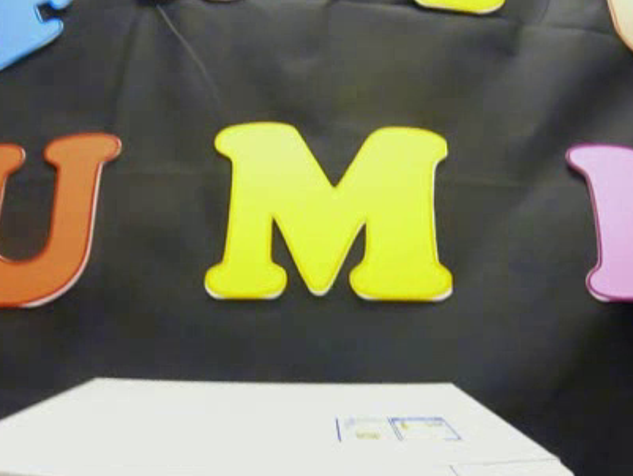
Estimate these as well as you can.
1. What's the distance to the point at (572, 117) from the camera position? Measure in cm.
72.4 centimetres
2. So how far is the point at (379, 285) from the point at (89, 231)? Measure in cm.
40.6 centimetres
3. Depth estimate for the point at (89, 231), please. Measure in cm.
64.5 centimetres
4. Less than 100 centimetres between the lens and the point at (381, 268)?
yes
